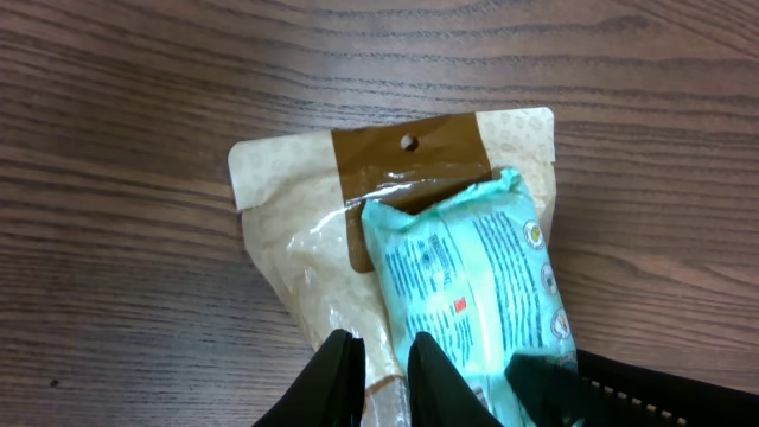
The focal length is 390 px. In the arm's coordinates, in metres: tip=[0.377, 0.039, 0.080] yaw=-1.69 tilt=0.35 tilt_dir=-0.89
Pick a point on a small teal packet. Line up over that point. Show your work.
Small teal packet: pixel (459, 255)
Going straight down, the gripper lands at: (334, 256)
Error right in the picture ≈ 0.046 m
Error up in the picture ≈ 0.006 m
Picture right, in the arm's axes = (cos(yaw), sin(yaw)) = (cos(-1.69), sin(-1.69)) = (-0.119, -0.993)
Picture up, in the arm's axes = (-sin(yaw), cos(yaw)) = (0.993, -0.119)
Move = error right × picture right + error up × picture up = 0.046 × (-0.119, -0.993) + 0.006 × (0.993, -0.119) = (0.000, -0.046) m
New position = tip + move = (0.377, 0.039) + (0.000, -0.046) = (0.377, -0.007) m
Distance to move = √(0.000² + (-0.046)²) = 0.046 m
Lined up already (within 0.02 m)? 0.046 ≥ 0.02, so no
